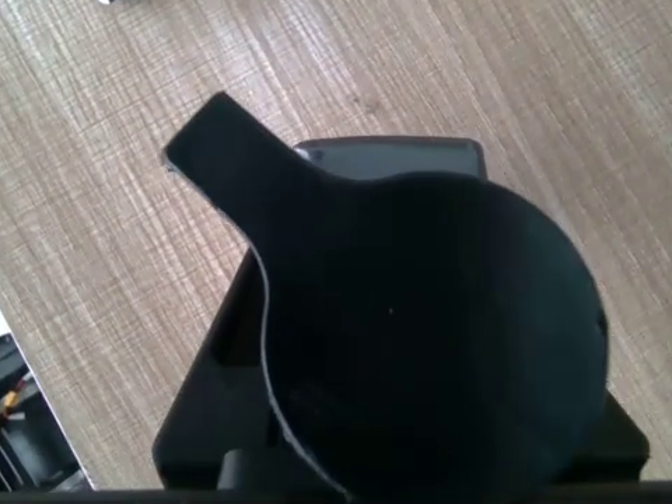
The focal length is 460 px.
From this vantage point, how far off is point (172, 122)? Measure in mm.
171
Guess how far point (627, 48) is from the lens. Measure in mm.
185
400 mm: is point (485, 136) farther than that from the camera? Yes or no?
No
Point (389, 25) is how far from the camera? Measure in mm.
179
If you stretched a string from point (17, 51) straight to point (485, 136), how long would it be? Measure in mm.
182
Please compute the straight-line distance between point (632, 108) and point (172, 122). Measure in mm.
180
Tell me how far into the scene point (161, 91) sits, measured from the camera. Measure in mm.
172
